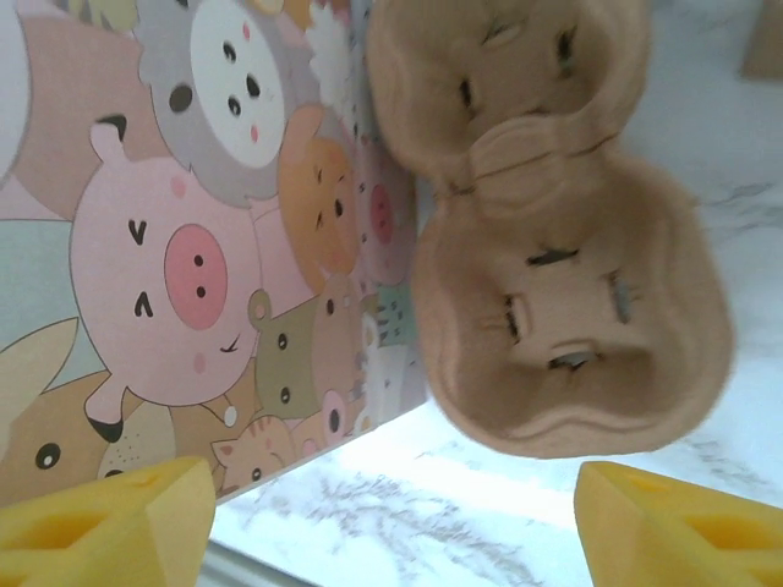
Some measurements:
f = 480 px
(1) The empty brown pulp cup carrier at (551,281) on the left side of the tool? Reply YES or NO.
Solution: NO.
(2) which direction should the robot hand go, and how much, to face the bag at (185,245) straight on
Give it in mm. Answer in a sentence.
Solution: Depth aside, aligning with the bag needs a move of 53mm to the left and 33mm up.
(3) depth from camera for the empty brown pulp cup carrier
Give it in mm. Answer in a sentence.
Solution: From the viewpoint of this photo, the empty brown pulp cup carrier is 210mm away.
